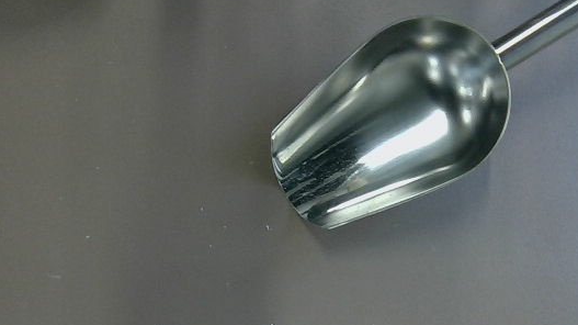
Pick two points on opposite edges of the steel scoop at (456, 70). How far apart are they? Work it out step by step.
Real span: about 8.2 cm
Endpoints: (415, 18), (503, 130)
Apparent span = sqrt((503 - 415)^2 + (130 - 18)^2) = 142 px
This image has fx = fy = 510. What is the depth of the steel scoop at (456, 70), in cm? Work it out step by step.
Distance from the camera = focal length * real span / apparent span = 510 * 8.2 / 142 = 29.5 cm
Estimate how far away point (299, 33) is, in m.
0.333
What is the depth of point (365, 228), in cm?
32.8
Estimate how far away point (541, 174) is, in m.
0.331
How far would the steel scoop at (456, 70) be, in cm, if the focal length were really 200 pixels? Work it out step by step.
Distance from the camera = focal length * real span / apparent span = 200 * 8.2 / 142 = 11.5 cm
